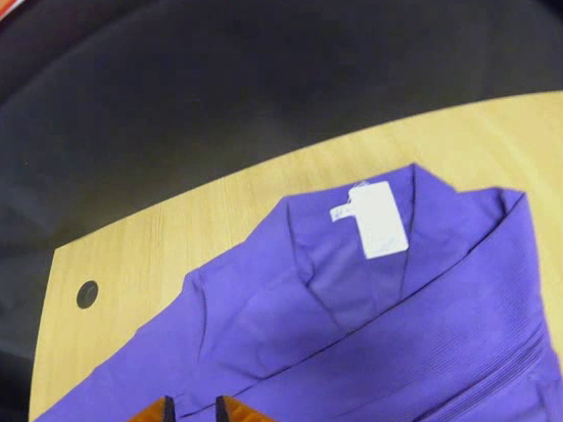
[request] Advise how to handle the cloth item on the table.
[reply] Grip a fold of the fabric gently and lift it slowly so that it doesn't snag or bunch up.
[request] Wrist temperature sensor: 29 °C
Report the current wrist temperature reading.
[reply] The wrist temperature sensor reads 29 °C.
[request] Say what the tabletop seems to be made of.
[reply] The tabletop seems to be made of light-coloured wood or a wood-look laminate.
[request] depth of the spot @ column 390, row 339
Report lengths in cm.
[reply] 27.0 cm
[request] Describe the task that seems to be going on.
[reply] The gripper seems to be handling a piece of clothing laid on a table, perhaps to fold or straighten it.
